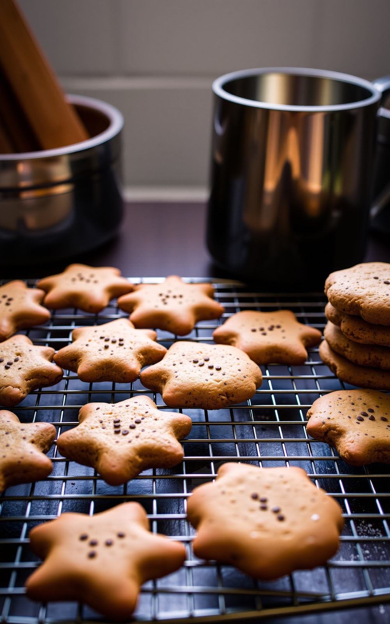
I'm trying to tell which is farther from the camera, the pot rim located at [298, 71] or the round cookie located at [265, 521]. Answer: pot rim
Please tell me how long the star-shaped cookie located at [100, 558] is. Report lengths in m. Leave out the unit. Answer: 0.068
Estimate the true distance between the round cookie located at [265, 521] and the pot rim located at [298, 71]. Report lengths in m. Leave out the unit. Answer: 0.325
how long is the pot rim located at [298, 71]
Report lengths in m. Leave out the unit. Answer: 0.105
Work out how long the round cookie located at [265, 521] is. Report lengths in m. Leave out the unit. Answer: 0.068
